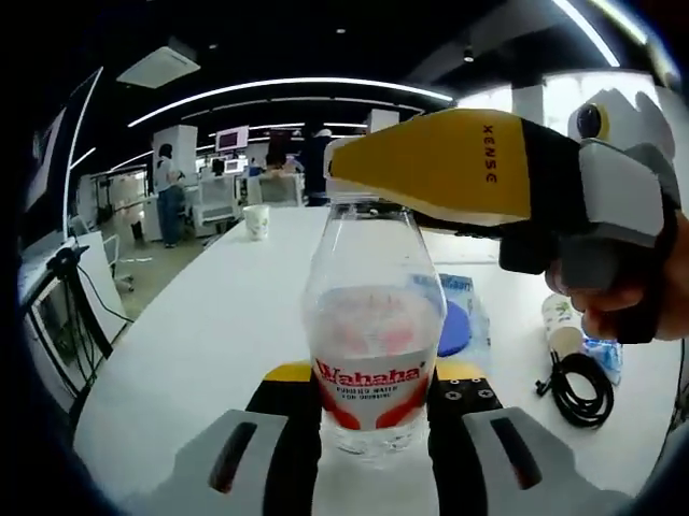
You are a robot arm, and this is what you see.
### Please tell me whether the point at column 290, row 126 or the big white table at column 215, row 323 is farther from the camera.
The point at column 290, row 126

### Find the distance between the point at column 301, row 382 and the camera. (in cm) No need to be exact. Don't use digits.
Eight centimetres

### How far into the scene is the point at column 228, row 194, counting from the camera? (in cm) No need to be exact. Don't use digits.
Two hundred twenty-two centimetres

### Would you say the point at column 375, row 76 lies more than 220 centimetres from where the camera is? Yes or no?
Yes

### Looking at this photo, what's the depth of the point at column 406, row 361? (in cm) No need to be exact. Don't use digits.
Seven centimetres

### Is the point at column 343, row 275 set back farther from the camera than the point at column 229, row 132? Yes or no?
No

